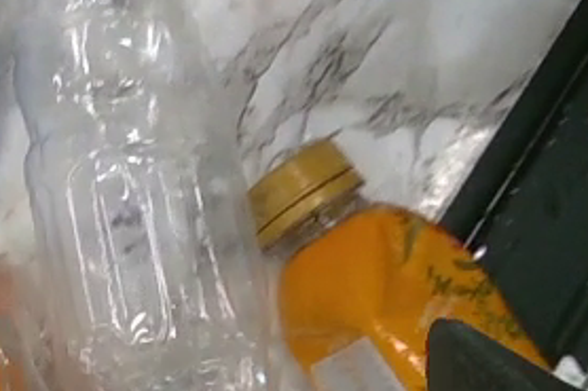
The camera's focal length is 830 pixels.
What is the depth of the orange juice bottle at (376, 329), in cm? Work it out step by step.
Real size ≈ 6.3 cm
Endpoints: (309, 376), (474, 262)
Apparent size = sqrt((474 - 309)^2 + (376 - 262)^2) = 201 px
Distance = focal length * real size / apparent size = 830 * 6.3 / 201 = 26.0 cm
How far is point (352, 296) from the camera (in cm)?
24.4
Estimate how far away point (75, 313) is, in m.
0.24
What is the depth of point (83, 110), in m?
0.26
